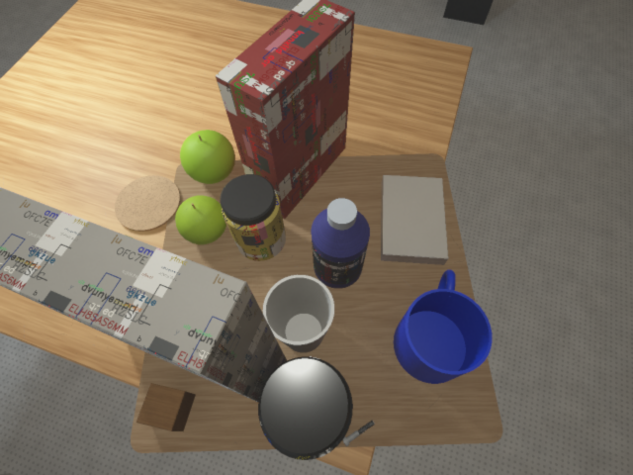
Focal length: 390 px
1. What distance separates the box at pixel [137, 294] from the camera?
22.0 cm
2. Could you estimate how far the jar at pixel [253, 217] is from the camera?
42.4 cm
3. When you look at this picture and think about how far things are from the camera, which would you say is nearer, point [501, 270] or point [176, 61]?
point [176, 61]
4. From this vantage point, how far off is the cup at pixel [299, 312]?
48.0 cm
